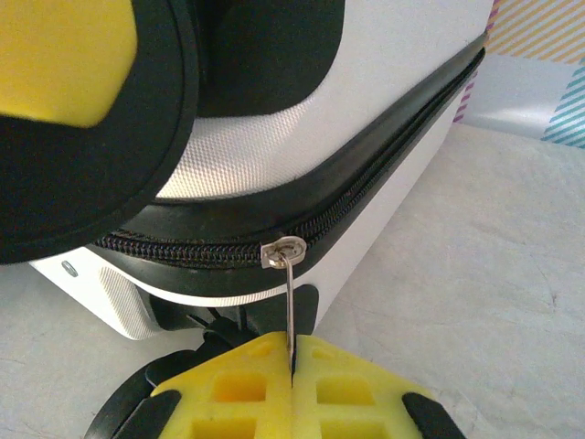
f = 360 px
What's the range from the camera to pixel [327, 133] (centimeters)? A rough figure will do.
I'd estimate 11 cm.
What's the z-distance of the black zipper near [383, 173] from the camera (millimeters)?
It's roughly 154 mm from the lens.
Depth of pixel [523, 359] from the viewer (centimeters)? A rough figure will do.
21 cm, roughly.
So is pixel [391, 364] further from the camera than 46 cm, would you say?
no
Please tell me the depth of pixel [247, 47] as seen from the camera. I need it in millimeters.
Maybe 75 mm.
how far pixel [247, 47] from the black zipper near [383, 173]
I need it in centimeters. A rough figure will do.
Looks like 9 cm.
